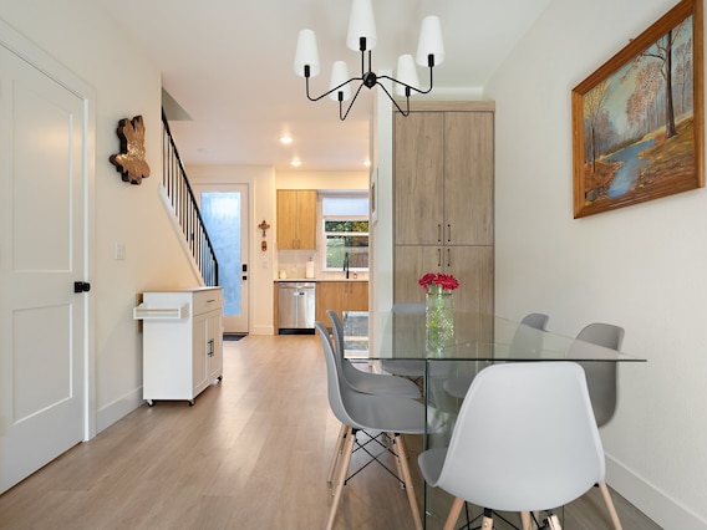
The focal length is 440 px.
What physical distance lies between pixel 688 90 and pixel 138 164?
3.14 m

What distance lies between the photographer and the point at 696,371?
1716 mm

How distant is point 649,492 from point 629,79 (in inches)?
72.6

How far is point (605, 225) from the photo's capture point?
2.27 metres

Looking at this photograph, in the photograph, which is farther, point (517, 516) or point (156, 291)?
point (156, 291)

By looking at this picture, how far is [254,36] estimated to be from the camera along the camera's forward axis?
3.08 meters

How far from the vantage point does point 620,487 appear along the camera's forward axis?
2.13 metres

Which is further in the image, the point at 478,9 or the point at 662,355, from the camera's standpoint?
the point at 478,9

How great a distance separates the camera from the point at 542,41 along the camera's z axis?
2.94 metres

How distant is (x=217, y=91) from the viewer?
4030mm

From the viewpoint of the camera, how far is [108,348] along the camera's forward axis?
9.22 ft

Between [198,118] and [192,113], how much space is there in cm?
16

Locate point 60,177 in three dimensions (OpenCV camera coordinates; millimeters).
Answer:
(-1606, -480, 2333)

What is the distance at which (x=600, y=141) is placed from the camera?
230 centimetres

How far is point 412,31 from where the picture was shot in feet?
10.1

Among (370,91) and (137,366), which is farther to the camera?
(370,91)

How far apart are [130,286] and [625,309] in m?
3.04

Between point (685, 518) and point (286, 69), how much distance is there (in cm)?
367

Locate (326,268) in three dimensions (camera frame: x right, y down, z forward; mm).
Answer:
(-470, 54, 7557)

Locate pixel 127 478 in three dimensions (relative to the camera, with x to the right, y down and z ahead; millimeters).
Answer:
(-1114, 1052, 2113)

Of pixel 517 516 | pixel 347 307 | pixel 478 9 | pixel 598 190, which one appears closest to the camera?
pixel 517 516

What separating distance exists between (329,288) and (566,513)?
5301mm

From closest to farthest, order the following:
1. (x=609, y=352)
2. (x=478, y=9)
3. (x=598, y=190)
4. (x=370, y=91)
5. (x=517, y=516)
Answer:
(x=609, y=352), (x=517, y=516), (x=598, y=190), (x=478, y=9), (x=370, y=91)
